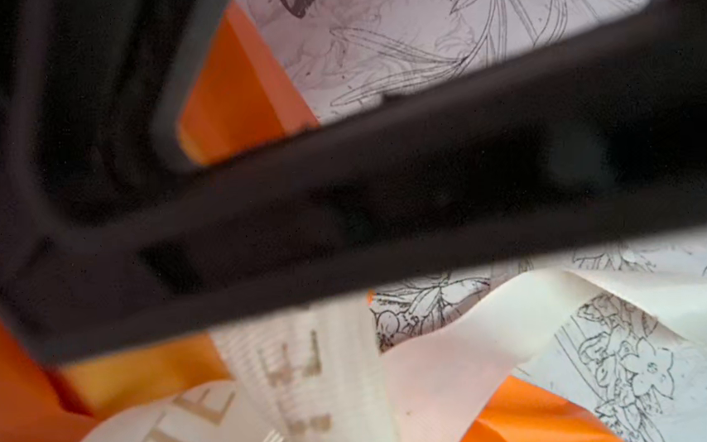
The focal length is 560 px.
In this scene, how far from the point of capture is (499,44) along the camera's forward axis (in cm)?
27.0

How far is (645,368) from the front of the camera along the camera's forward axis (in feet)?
0.631

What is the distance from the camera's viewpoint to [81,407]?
11.2 cm

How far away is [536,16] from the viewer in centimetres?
28.5

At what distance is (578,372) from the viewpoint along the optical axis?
0.188 m

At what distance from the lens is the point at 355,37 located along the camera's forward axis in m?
0.257

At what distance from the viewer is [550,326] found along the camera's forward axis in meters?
0.191

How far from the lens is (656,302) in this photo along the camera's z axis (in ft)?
0.650

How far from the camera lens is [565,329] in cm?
19.6
